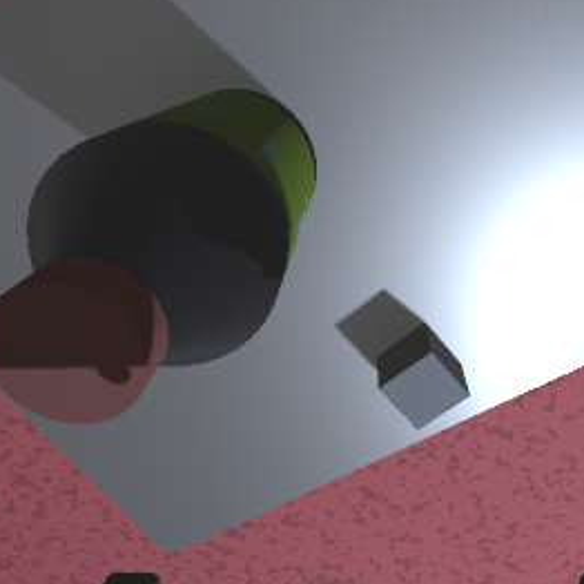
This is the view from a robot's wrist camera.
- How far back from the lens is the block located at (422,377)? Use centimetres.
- It's about 27.2 cm away.
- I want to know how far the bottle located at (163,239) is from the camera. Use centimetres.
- The camera is 13.5 cm from the bottle located at (163,239).
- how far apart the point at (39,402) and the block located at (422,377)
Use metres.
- roughly 0.187 m
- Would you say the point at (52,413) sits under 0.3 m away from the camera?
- Yes.
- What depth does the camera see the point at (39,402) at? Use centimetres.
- The point at (39,402) sits about 12.2 cm away.
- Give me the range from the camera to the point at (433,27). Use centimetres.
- About 24.3 cm.
